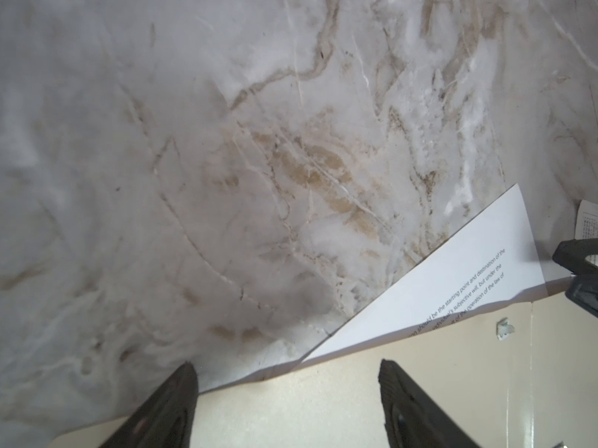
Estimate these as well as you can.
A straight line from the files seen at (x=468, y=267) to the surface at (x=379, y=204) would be 0.075 m long.
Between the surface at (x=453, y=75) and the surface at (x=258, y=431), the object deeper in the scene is the surface at (x=453, y=75).
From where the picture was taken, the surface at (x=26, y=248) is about 0.075 m away.
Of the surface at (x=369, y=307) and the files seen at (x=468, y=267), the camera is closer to the surface at (x=369, y=307).
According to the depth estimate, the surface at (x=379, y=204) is 0.130 m from the camera.
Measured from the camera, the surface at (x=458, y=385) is 0.151 m away.
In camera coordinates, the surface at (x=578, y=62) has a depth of 0.206 m.
